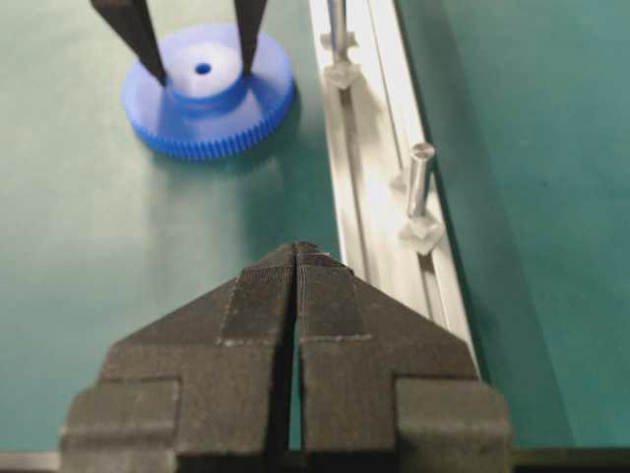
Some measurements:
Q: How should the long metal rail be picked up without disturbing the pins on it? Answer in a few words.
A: Grip the bare rail between pins.
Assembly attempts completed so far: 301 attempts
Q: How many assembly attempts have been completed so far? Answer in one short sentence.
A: So far, 301 attempts have been completed.
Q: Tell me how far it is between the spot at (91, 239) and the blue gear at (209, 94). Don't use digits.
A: twelve centimetres
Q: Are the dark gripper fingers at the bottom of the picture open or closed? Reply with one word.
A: Closed
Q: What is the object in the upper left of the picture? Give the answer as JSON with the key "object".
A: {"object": "blue gear"}
